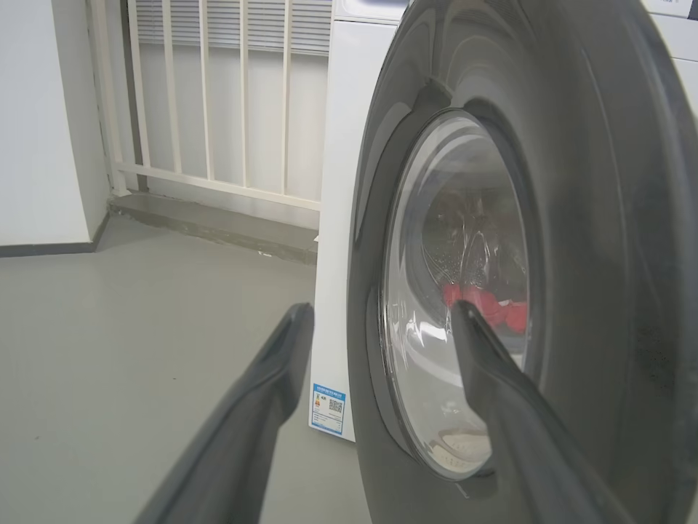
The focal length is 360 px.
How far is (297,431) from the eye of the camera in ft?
2.364

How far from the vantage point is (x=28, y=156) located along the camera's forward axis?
118.6 cm

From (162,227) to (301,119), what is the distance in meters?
0.803

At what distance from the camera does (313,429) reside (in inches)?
28.67

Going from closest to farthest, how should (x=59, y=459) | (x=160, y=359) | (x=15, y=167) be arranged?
(x=59, y=459), (x=160, y=359), (x=15, y=167)

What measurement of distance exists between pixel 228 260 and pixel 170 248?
26.9 cm

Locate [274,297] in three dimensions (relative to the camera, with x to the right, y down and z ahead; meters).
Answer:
(-0.238, 0.116, 1.179)

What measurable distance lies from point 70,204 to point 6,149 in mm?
240

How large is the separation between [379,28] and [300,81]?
0.792m

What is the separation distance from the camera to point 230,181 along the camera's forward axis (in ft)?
4.561

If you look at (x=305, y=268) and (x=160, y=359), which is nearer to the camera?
(x=160, y=359)

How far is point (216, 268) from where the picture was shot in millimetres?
1341

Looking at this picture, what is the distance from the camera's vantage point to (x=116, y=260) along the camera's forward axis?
4.480ft

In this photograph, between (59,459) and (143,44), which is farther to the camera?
(143,44)

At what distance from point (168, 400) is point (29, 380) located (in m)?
0.314

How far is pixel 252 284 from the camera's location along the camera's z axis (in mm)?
1253

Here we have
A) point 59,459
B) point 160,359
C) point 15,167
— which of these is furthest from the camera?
point 15,167

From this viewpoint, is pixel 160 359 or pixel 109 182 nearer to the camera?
pixel 160 359

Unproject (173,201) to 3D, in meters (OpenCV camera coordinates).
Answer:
(-0.742, -0.256, 1.558)

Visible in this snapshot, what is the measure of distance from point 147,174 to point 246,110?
0.519 metres

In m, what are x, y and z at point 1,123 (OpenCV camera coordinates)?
(-1.085, -0.432, 1.122)

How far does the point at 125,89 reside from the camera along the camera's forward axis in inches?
53.15

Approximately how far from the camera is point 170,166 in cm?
143.1
